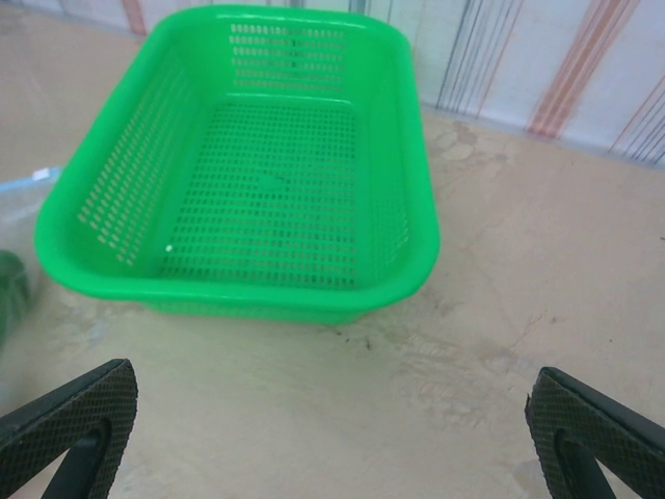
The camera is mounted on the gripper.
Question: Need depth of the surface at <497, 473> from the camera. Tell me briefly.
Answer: I'd estimate 27.5 centimeters.

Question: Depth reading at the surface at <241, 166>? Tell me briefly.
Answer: Close to 43.5 centimeters.

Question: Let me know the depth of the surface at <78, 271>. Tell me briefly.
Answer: Maybe 24.3 centimeters.

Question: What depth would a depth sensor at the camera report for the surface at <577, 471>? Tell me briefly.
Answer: Its depth is about 8.1 centimeters.

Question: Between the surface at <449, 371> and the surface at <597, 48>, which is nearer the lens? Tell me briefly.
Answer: That's the surface at <449, 371>.

